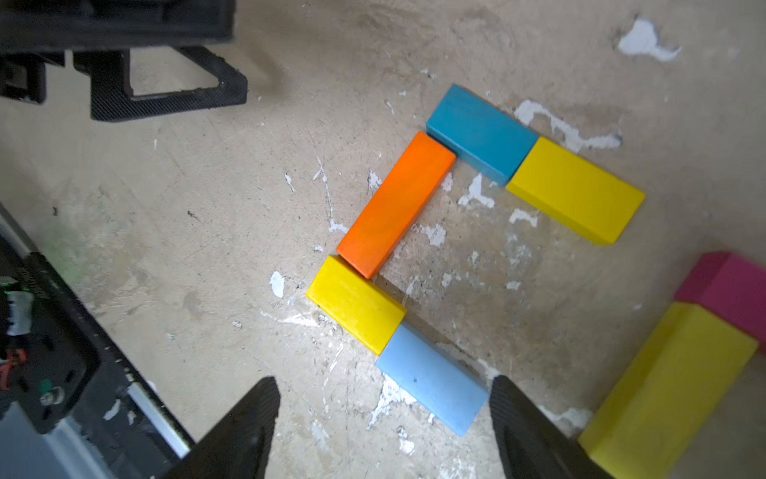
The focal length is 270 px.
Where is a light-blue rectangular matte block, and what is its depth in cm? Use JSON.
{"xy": [431, 377], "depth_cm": 15.6}
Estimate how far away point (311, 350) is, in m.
0.187
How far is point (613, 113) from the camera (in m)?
0.160
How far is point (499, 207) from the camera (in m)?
0.169
